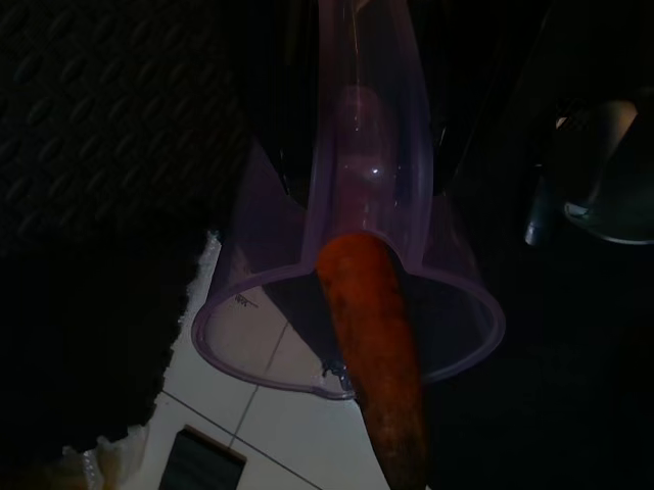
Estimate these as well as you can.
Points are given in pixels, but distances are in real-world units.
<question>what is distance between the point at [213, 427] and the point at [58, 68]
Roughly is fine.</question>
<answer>0.60 m.</answer>
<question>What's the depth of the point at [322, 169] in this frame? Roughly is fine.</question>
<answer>0.08 m.</answer>
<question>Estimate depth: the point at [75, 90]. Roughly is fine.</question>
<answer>0.37 m.</answer>
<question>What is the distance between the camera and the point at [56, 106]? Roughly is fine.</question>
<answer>0.37 m.</answer>
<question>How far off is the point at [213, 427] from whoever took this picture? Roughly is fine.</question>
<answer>0.72 m.</answer>
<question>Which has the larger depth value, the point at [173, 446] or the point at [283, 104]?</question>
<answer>The point at [173, 446].</answer>
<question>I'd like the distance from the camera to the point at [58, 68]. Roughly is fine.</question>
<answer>0.36 m.</answer>
